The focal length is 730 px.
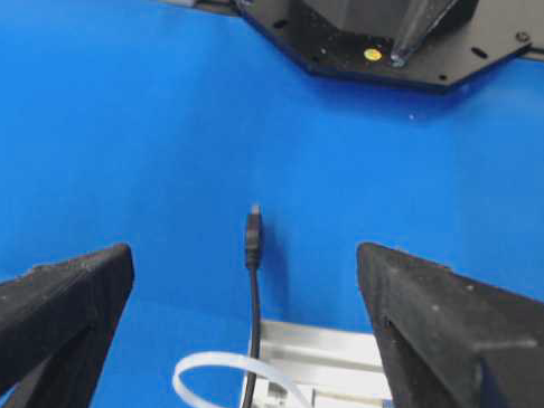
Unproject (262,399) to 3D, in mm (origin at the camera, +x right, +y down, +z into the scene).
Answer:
(-4, 79, 290)

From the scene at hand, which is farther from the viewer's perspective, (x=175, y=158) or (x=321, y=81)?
(x=321, y=81)

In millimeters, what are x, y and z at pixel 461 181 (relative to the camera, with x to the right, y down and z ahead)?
(109, -13, 420)

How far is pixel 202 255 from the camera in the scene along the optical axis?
0.369 meters

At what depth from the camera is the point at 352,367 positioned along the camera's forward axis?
0.303m

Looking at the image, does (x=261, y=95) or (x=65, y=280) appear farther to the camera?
(x=261, y=95)

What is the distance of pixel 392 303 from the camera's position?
5.05 inches

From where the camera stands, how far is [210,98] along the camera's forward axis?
0.447 metres

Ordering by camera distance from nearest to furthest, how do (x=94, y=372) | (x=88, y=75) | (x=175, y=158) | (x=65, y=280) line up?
1. (x=65, y=280)
2. (x=94, y=372)
3. (x=175, y=158)
4. (x=88, y=75)

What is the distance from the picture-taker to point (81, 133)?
41.8cm

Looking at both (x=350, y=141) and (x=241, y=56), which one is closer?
(x=350, y=141)

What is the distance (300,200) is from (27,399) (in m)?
0.289

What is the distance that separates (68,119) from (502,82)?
27.8 centimetres

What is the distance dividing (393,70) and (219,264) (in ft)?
0.571

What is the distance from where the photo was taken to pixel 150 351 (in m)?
0.330

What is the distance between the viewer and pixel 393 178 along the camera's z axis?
0.416 m

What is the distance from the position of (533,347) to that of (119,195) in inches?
12.94

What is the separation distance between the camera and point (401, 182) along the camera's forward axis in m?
0.415

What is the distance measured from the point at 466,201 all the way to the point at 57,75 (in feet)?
0.841

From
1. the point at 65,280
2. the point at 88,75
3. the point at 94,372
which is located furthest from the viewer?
the point at 88,75

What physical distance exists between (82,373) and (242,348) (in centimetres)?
20.6

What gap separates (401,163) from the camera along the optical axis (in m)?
0.425

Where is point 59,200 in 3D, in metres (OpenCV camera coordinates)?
(-0.112, -0.002, 0.384)
